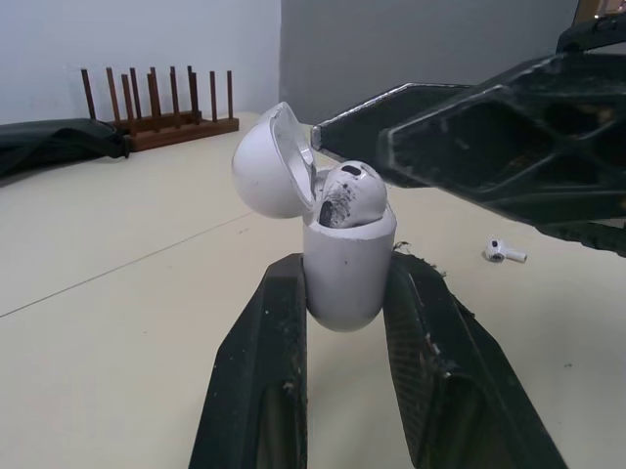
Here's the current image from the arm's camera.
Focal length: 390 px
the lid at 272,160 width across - 1.8 centimetres
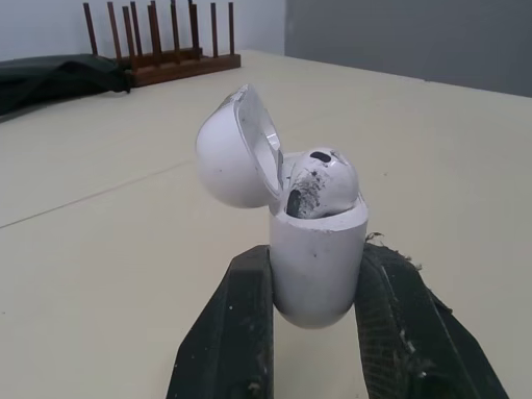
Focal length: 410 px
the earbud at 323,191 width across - 1.3 centimetres
